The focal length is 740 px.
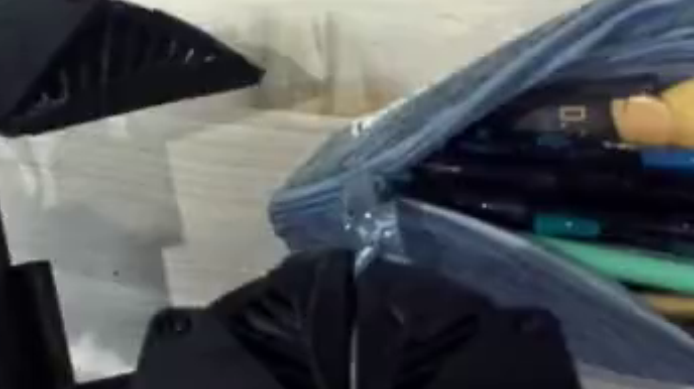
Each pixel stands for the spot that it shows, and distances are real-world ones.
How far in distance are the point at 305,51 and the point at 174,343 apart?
0.695 feet

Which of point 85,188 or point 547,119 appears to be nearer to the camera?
point 547,119

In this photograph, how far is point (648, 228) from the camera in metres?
0.26

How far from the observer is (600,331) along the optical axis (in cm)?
23.6

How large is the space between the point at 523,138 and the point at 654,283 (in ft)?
0.22

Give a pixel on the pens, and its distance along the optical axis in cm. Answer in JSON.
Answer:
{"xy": [662, 208], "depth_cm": 25.7}

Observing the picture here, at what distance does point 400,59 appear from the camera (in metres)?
0.32

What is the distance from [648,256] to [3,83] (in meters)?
0.23

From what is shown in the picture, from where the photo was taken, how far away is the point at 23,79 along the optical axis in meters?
0.24

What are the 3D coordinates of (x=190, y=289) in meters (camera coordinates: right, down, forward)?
(-0.073, 0.044, 0.344)

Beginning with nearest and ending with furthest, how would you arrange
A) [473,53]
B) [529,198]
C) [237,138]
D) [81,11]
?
[81,11] → [529,198] → [473,53] → [237,138]

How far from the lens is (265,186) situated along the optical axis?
0.34 m

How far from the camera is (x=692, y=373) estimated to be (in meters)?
0.24

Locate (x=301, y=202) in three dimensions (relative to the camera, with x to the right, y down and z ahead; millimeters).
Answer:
(-15, 3, 245)

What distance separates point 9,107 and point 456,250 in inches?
5.96

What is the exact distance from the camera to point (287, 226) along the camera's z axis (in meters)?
0.26

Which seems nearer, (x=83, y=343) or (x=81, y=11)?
(x=81, y=11)

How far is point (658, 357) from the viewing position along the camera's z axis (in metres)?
0.24
